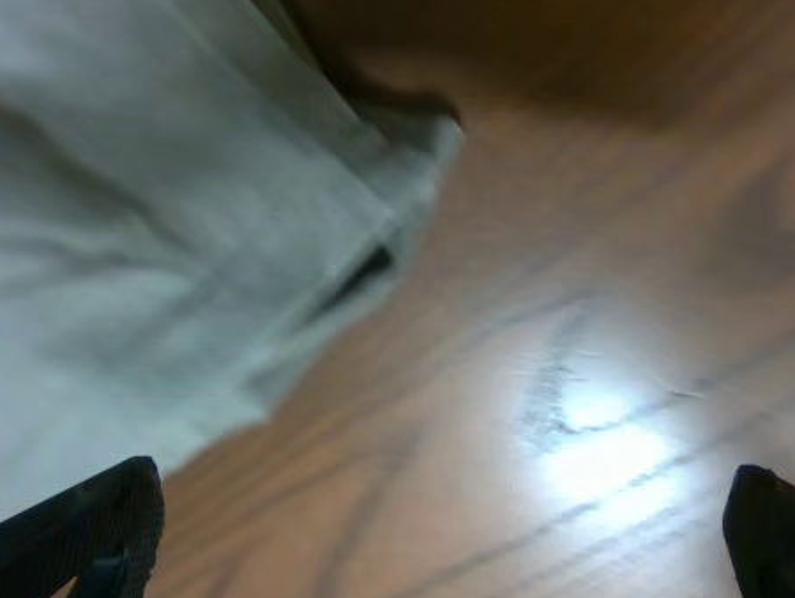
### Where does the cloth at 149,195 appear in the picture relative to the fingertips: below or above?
above

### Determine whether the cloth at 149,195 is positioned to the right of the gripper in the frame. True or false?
false

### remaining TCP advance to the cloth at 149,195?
approx. 5.5 inches

